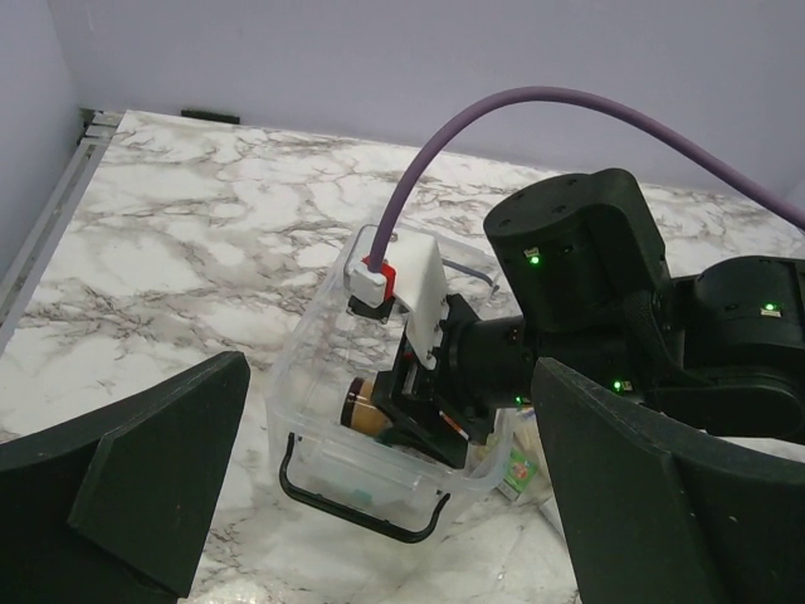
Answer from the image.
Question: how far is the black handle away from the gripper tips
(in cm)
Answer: It measures 26.7 cm.

